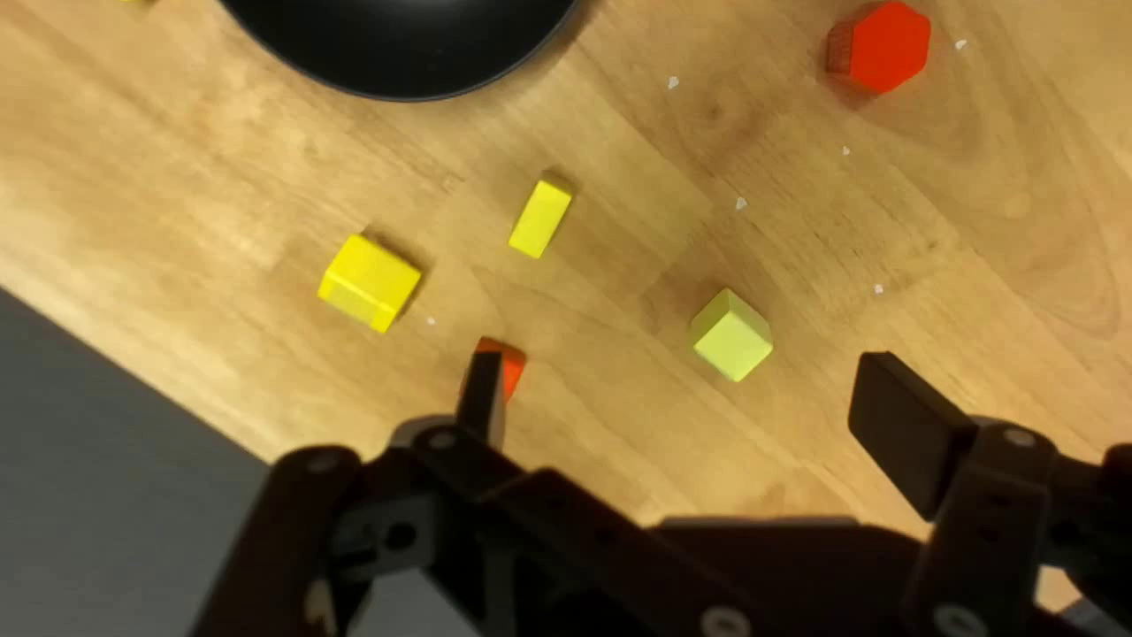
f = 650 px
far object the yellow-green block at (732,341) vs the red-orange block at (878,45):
The yellow-green block
